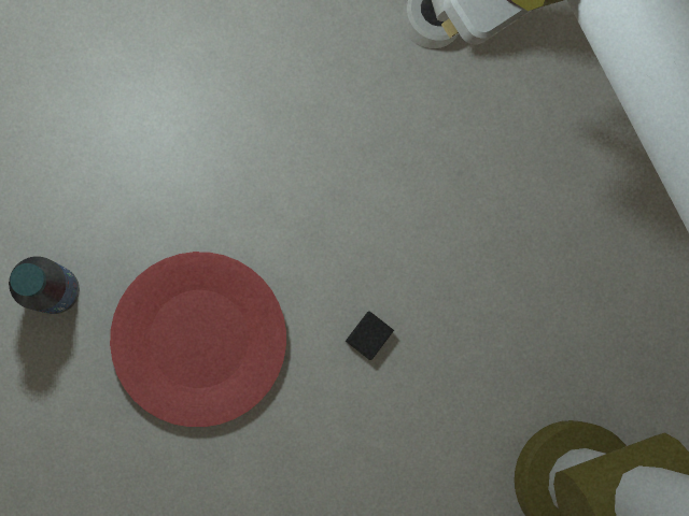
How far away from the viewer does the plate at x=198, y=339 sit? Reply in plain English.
The distance between the lens and the plate at x=198, y=339 is 95.2cm.
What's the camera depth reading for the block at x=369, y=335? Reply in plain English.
The camera is separated from the block at x=369, y=335 by 96.2cm.
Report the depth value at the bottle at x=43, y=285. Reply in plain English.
Measured from the camera, the bottle at x=43, y=285 is 81.1cm away.
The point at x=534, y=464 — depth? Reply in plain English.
In camera coordinates, the point at x=534, y=464 has a depth of 95.6cm.
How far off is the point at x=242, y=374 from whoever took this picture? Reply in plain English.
From the lens, the point at x=242, y=374 is about 95.1cm away.
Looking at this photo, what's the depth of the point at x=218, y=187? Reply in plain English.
The point at x=218, y=187 sits 97.6cm from the camera.
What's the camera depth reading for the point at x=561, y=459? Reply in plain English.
The distance from the camera to the point at x=561, y=459 is 95.2cm.
